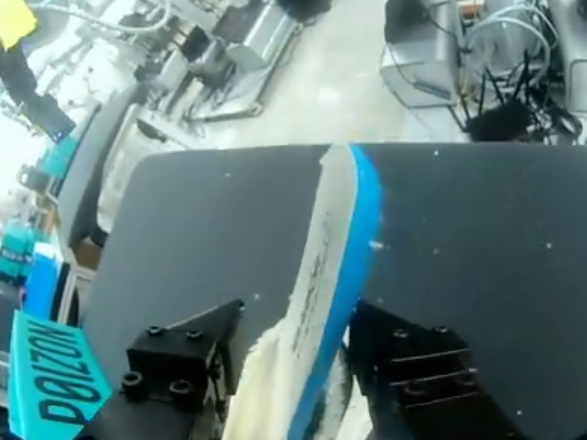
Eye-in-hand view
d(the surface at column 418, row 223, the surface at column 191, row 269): 244 mm
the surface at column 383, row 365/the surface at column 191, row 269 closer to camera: the surface at column 383, row 365
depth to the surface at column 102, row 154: 1019 mm
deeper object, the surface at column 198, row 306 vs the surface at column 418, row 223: the surface at column 198, row 306
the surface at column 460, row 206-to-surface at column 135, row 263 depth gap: 263 mm
